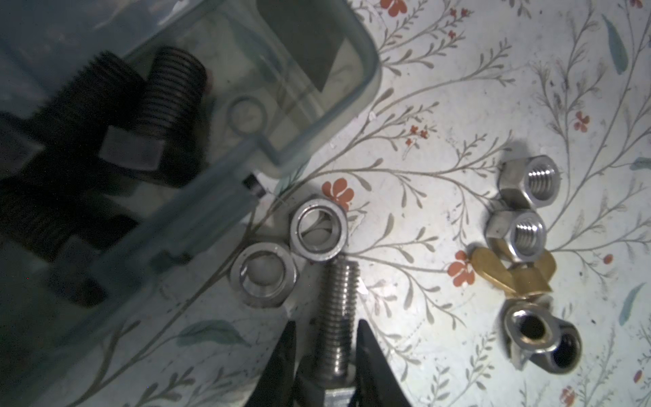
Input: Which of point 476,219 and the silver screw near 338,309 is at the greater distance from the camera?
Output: point 476,219
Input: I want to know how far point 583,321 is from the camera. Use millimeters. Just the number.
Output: 136
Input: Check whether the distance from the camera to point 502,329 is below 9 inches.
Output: yes
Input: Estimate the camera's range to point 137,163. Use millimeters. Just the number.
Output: 62
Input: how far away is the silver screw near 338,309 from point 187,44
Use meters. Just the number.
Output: 0.11
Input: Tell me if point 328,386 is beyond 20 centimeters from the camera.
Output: no
